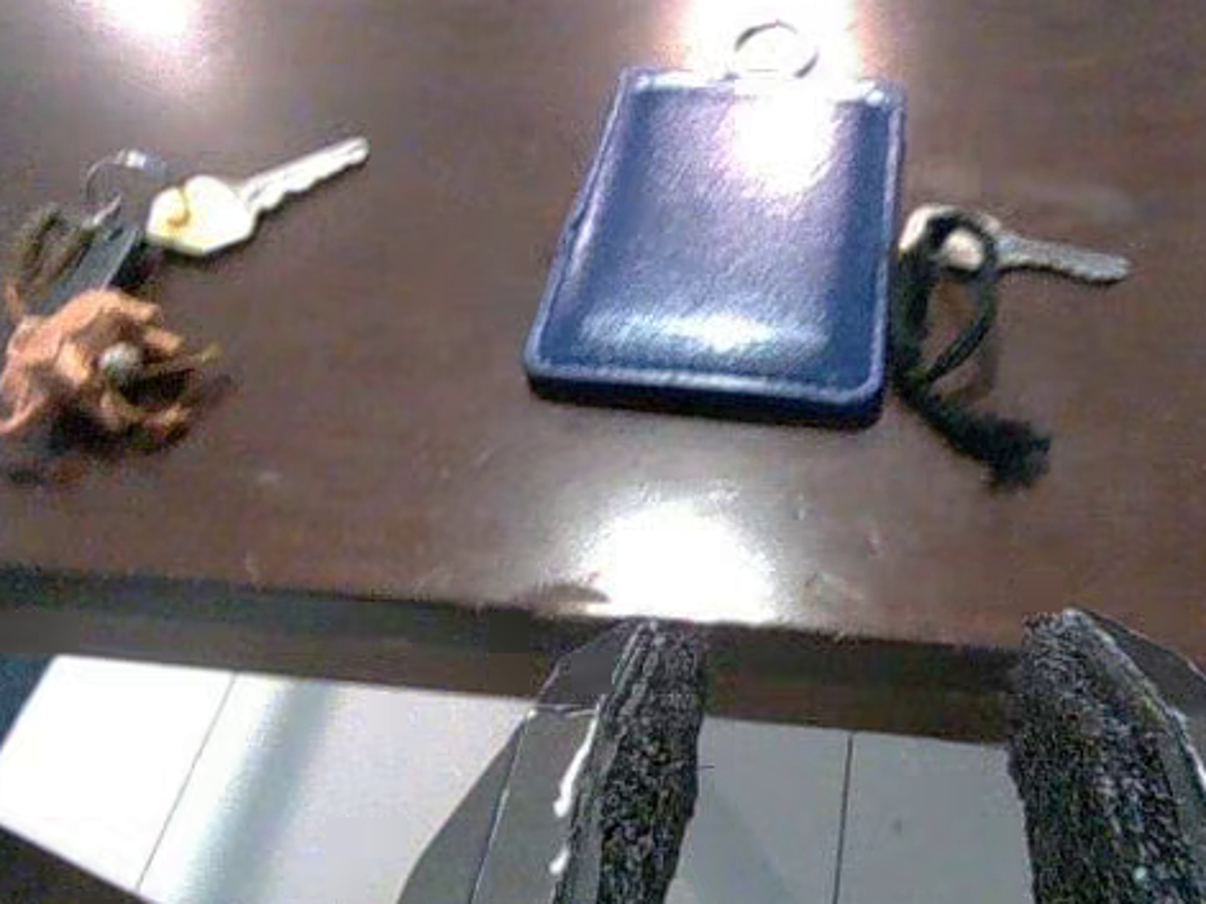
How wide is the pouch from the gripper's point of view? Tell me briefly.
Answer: About 69 mm across.
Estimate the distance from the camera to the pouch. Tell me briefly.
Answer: Estimated at 218 mm.
